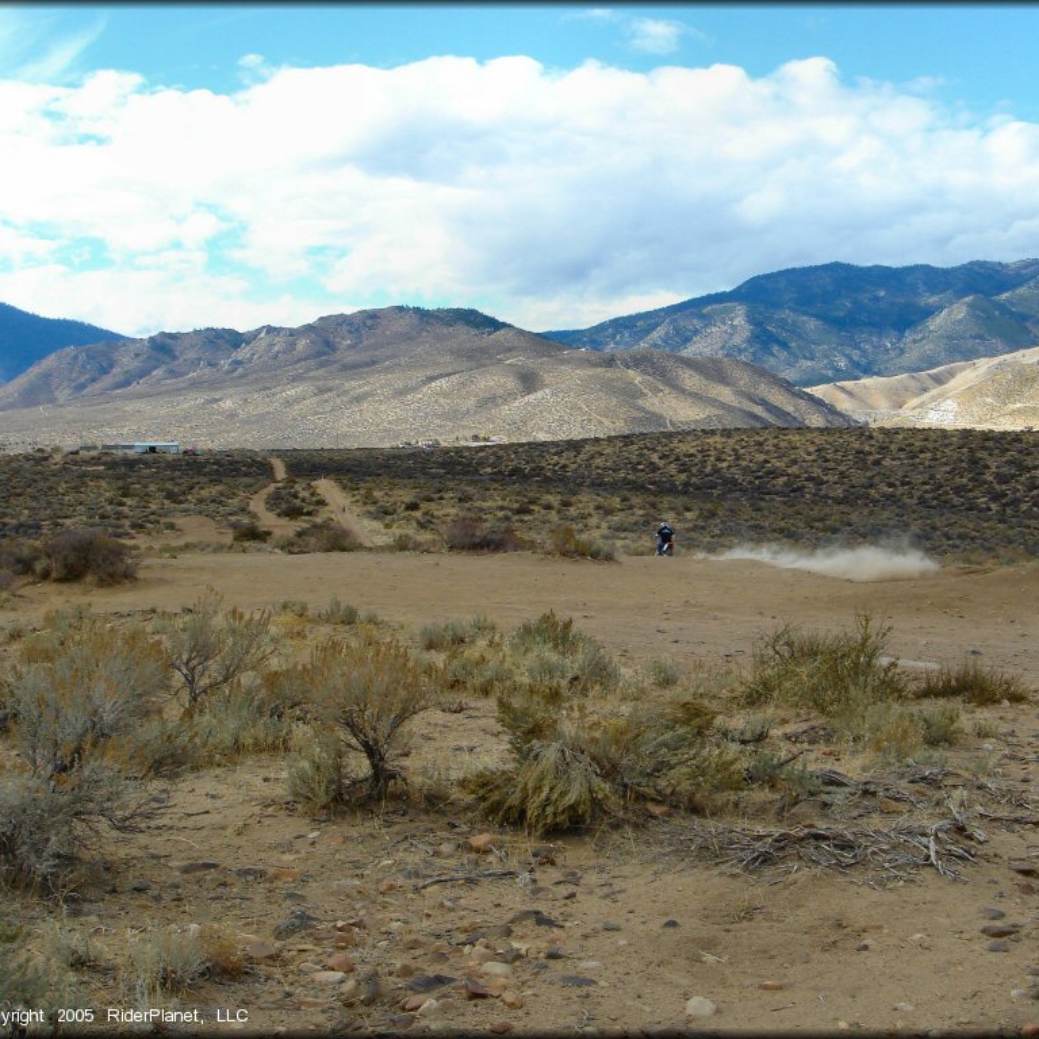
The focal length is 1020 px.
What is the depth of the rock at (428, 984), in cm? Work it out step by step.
Endpoints: (407, 984), (455, 981)
True size ≈ 22.2 cm
Size in the image = √((455 − 407)² + (984 − 981)²) = 48 px
Depth = focal length × true size / size in the image = 1020 × 22.2 / 48 = 471.8 cm
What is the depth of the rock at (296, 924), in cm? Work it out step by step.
Endpoints: (275, 932), (317, 917)
True size ≈ 23.2 cm
Size in the image = √((317 − 275)² + (932 − 917)²) = 45 px
Depth = focal length × true size / size in the image = 1020 × 23.2 / 45 = 525.9 cm
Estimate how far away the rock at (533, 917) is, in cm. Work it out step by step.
Endpoints: (509, 922), (563, 927)
True size ≈ 29.1 cm
Size in the image = √((563 − 509)² + (927 − 922)²) = 54 px
Depth = focal length × true size / size in the image = 1020 × 29.1 / 54 = 549.7 cm
